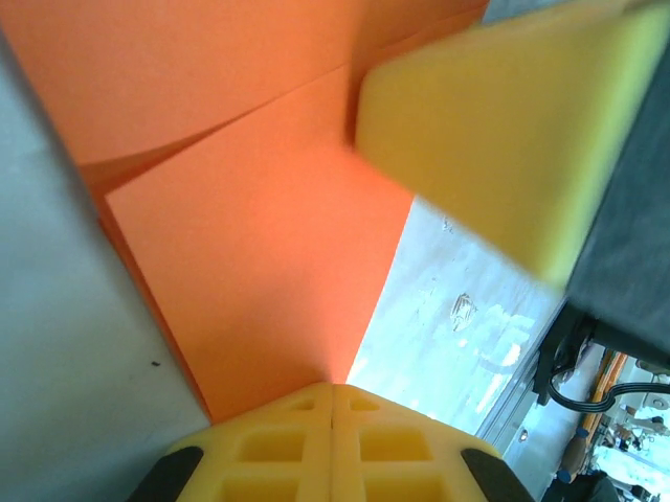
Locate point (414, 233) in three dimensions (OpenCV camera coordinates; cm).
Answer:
(2.1, -0.5, 10.3)

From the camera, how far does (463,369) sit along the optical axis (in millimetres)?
164

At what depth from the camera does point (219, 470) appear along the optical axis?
58 mm

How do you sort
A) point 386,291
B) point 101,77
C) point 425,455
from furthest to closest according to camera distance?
1. point 386,291
2. point 425,455
3. point 101,77

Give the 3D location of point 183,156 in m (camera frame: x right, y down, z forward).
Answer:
(-0.018, -0.013, 0.052)

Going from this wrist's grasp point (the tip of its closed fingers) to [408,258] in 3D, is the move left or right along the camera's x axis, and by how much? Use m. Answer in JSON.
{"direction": "right", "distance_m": 0.020}

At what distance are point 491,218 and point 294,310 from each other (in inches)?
1.54

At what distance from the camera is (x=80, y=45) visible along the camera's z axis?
0.041 m

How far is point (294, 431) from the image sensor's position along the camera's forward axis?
7.0 centimetres

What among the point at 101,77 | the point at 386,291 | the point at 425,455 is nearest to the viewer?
the point at 101,77

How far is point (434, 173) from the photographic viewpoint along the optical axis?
0.196ft

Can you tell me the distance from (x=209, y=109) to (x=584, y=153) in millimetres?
44

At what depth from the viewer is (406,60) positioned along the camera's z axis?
0.198ft

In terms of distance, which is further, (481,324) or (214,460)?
(481,324)

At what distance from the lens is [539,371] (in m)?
0.288

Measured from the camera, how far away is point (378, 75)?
0.212 ft

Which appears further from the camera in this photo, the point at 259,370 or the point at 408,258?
the point at 408,258

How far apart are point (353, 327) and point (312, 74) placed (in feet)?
0.181

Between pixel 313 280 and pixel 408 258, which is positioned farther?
pixel 408 258

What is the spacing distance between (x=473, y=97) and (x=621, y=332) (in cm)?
34.2

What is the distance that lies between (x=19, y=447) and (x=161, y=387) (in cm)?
1.8

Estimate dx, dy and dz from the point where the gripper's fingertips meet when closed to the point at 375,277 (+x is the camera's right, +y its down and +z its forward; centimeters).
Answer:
(1.0, -2.9, 0.1)

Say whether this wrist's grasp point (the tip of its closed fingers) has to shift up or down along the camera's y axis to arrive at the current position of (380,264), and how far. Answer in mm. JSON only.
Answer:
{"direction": "up", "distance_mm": 32}

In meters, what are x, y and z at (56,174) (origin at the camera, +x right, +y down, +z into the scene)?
(-0.029, -0.008, 0.043)

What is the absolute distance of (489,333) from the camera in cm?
17.6

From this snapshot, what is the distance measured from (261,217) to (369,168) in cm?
2.7

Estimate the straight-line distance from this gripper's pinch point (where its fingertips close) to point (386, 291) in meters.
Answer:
0.030
